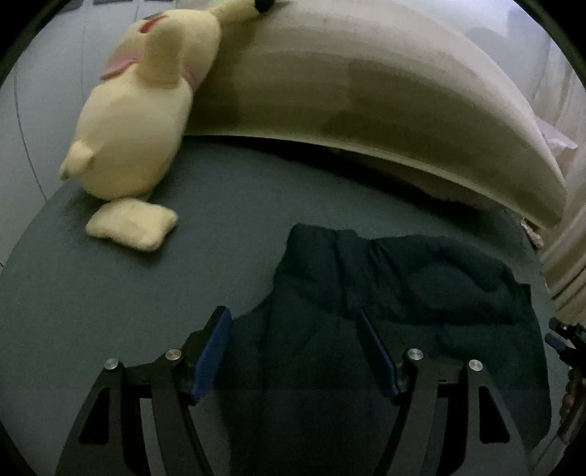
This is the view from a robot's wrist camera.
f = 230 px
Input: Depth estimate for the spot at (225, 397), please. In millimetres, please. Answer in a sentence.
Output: From the lens, the spot at (225, 397) is about 111 mm away.
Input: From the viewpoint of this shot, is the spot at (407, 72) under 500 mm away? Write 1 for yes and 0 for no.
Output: 1
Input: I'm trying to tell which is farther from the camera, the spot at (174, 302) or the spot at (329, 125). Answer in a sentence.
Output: Of the spot at (174, 302) and the spot at (329, 125), the one sitting further away is the spot at (329, 125).
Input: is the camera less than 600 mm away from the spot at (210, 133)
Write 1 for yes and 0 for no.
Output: 1
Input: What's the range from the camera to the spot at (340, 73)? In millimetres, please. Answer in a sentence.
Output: The picture puts the spot at (340, 73) at a depth of 229 mm.
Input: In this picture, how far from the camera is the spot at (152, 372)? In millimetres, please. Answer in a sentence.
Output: The z-distance from the camera to the spot at (152, 372) is 60 mm.
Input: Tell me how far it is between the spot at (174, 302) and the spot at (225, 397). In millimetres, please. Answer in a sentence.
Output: The spot at (174, 302) and the spot at (225, 397) sit about 82 mm from each other.
